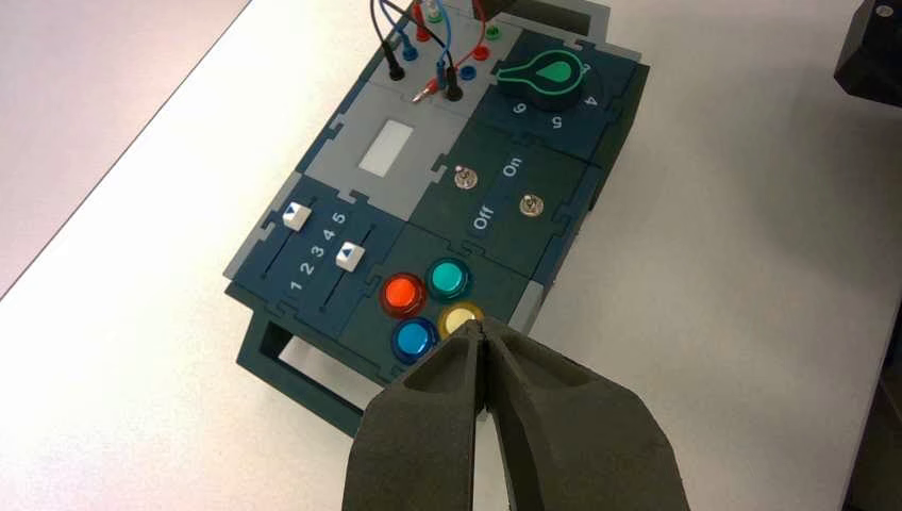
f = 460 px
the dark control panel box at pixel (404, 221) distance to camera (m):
0.342
